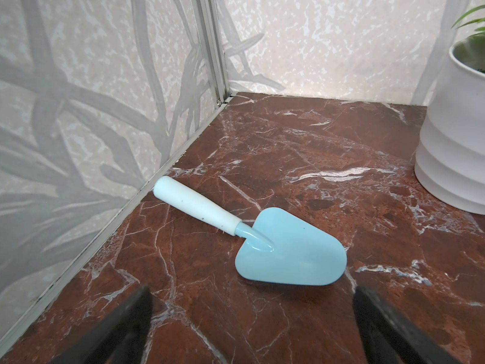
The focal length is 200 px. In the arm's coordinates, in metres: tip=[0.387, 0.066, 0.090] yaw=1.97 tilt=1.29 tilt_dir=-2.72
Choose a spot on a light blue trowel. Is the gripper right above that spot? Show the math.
Light blue trowel: at (291, 252)
Where the gripper would land: (261, 343)
Error right in the image ≈ 0.030 m
Error up in the image ≈ 0.058 m
Image right, in the arm's axes = (cos(yaw), sin(yaw)) = (cos(1.97), sin(1.97)) = (-0.389, 0.921)
Image up, in the arm's axes = (-sin(yaw), cos(yaw)) = (-0.921, -0.389)
Move = error right × image right + error up × image up = 0.030 × (-0.389, 0.921) + 0.058 × (-0.921, -0.389) = (-0.065, 0.005) m
Target = tip + move = (0.387, 0.066) + (-0.065, 0.005) = (0.322, 0.071) m
Length of the move = √((-0.065)² + 0.005²) = 0.065 m
Lined up (within 0.02 m)? 0.065 ≥ 0.02, so no
